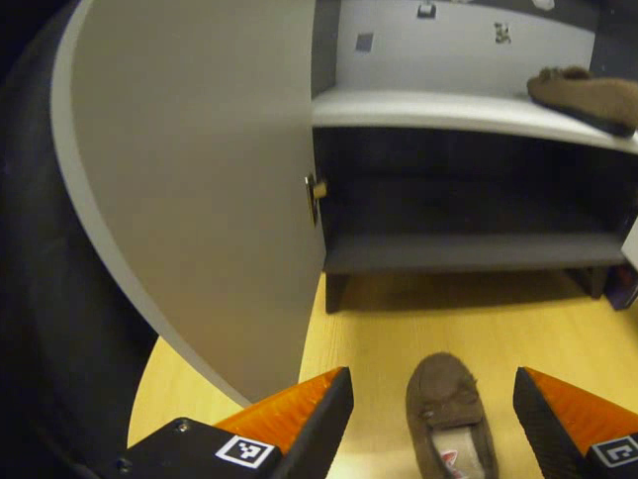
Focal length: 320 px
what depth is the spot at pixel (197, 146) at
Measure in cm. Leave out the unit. 15.3
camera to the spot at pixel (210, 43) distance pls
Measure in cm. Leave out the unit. 13.1
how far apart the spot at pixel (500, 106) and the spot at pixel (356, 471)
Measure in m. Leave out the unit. 0.572
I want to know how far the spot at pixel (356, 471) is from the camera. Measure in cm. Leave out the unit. 28.8
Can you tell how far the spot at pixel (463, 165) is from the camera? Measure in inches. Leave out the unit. 23.8
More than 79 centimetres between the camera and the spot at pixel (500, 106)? No.
